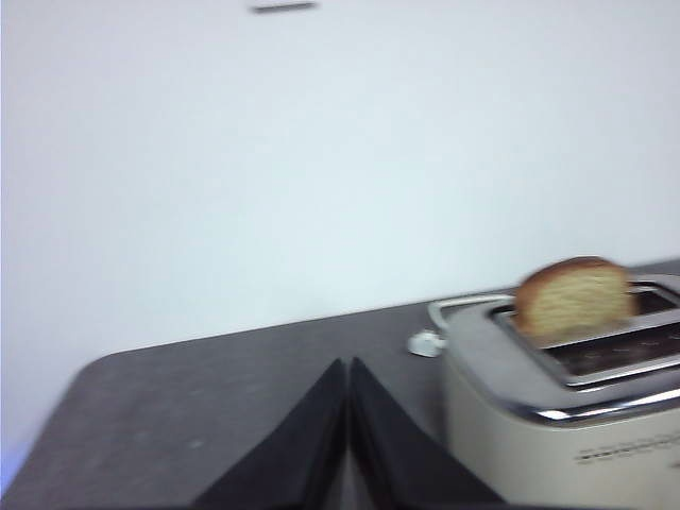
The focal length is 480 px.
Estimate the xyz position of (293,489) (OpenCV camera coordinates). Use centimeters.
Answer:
(-0.8, 3.4, 7.0)

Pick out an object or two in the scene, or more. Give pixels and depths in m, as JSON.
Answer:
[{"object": "toaster", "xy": [553, 436], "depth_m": 0.302}]

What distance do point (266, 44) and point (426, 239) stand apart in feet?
1.268

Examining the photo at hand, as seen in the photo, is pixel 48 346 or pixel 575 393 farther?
pixel 48 346

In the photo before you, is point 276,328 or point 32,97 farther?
point 276,328

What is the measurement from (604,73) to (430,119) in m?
0.291

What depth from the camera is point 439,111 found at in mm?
740

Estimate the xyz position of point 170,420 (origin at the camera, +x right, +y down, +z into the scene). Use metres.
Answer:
(-0.224, 0.208, 0.611)

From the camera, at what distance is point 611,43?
0.755 metres

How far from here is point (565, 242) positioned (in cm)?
86.4

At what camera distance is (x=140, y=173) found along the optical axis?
691 millimetres

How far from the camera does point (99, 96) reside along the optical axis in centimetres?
65.2

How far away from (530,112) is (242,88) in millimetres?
445

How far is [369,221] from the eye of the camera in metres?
0.778

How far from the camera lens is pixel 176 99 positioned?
67.0cm

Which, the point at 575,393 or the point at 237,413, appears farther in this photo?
the point at 237,413

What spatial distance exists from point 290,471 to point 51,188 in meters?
0.736

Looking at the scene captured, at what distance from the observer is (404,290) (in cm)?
83.2
